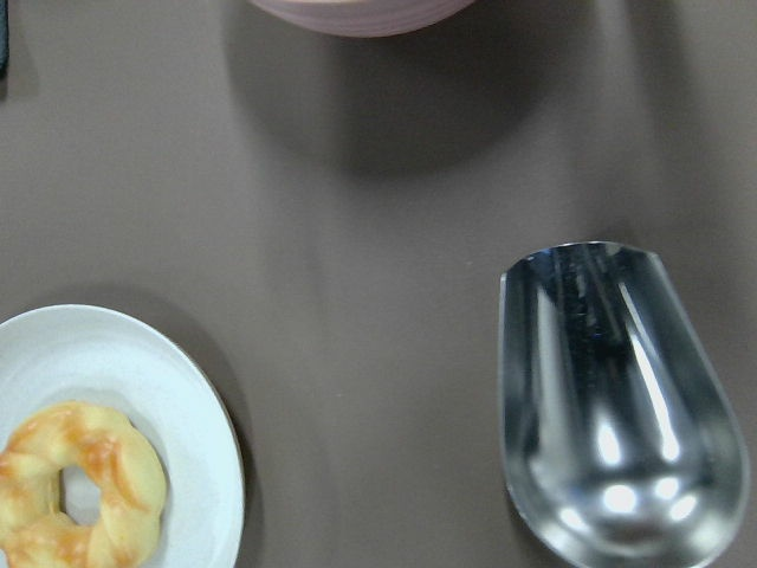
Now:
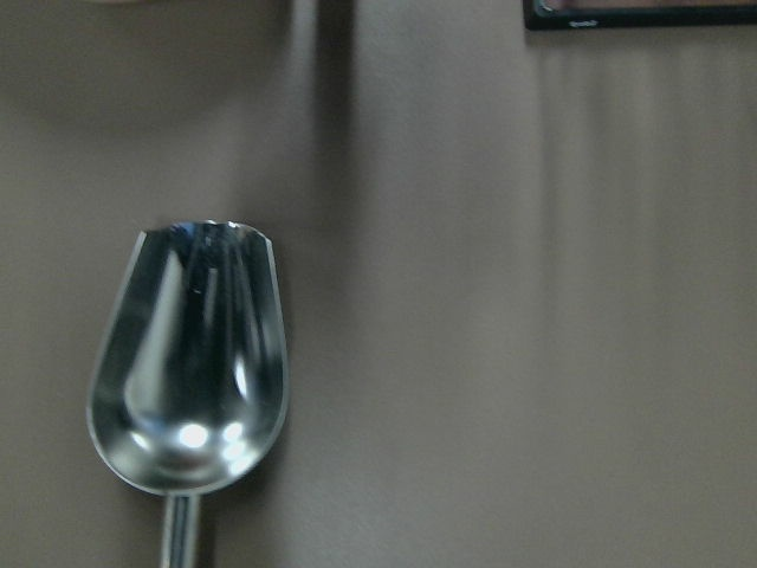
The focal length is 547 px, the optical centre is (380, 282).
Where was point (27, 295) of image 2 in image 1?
[379, 362]
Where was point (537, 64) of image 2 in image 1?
out of view
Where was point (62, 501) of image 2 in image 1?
out of view
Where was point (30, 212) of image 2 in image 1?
[362, 274]
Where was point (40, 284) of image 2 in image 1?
[390, 349]
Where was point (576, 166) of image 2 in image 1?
out of view
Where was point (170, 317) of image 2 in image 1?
[558, 364]
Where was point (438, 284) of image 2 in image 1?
out of view
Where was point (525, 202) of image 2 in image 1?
out of view
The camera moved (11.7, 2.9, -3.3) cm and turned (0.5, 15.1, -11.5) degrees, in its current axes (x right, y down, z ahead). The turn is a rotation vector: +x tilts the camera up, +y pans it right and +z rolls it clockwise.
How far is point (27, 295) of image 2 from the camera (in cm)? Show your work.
Same point in image 1: (379, 362)
Lens distortion: small
With the camera's turn undone = (379, 362) rotated by (-0.5, -15.1, 11.5) degrees = (215, 353)
Disparity in x = 215 - 27 = 188 px
Pixels from centre = 215 - 380 = -165 px
Depth = (focal length * move right - pixels from centre * move ahead) / disparity = (547 * 11.7 - (-165) * (-3.3)) / 188 = (6399.9 - 544.5) / 188 = 5855.4 / 188 = 31.1 cm
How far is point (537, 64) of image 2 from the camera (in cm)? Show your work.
Same point in image 1: out of view, so can't triangulate
Depth ≈ 34.2 cm
